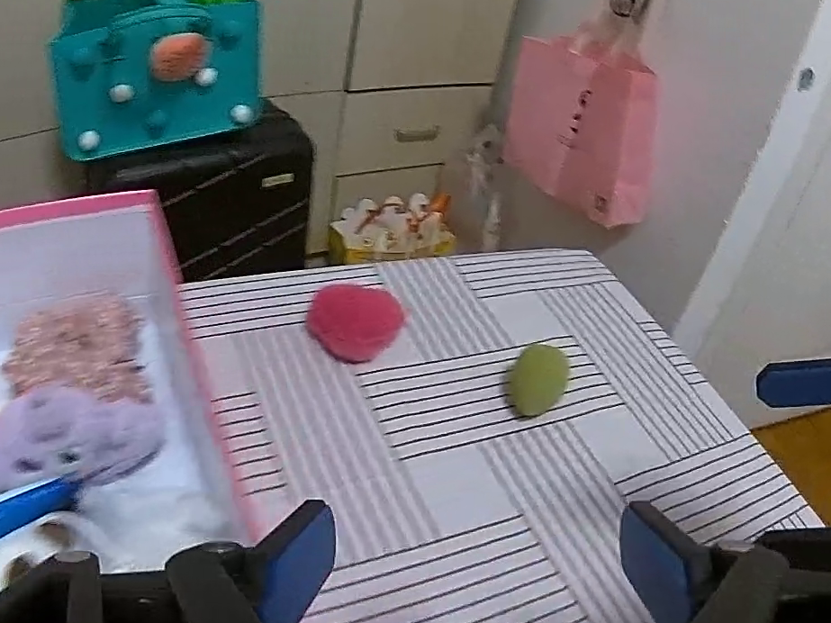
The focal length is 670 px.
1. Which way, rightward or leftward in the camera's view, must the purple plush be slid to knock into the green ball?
rightward
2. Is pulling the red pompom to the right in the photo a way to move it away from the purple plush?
yes
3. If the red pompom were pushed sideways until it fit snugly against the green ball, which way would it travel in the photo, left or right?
right
